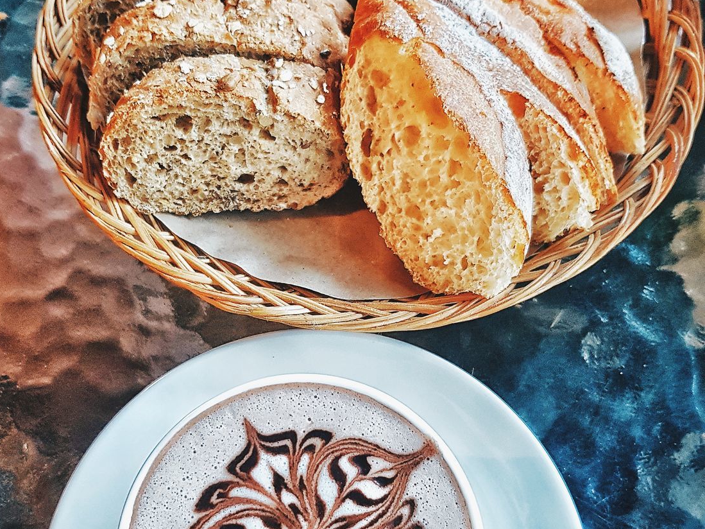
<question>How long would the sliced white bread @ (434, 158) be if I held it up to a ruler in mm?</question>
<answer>It comes to about 96 mm.</answer>
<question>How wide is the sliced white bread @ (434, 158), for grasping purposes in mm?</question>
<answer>I'd put it at 50 mm.</answer>
